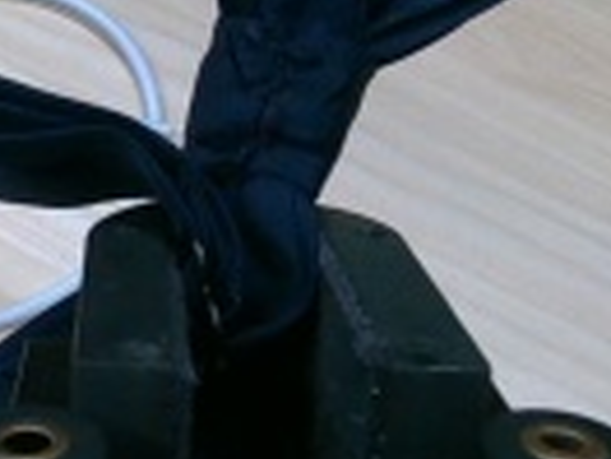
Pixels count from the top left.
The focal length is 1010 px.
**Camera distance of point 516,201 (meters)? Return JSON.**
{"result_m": 0.33}

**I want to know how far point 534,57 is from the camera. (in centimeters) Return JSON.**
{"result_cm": 35}

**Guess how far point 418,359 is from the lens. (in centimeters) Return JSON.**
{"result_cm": 8}

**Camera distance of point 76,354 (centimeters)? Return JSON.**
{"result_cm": 7}

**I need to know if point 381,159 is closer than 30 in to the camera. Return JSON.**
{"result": true}

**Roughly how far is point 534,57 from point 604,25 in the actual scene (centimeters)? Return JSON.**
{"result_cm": 3}

